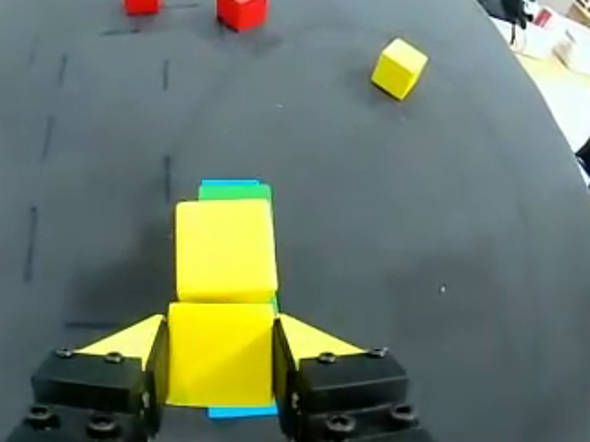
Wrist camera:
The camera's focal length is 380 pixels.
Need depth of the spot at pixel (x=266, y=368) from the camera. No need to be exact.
~0.11 m
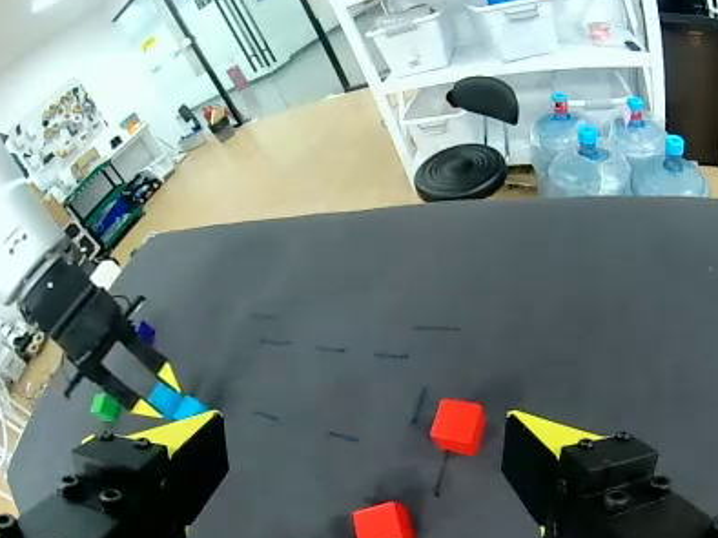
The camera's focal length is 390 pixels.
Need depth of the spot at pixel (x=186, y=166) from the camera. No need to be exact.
~4.22 m
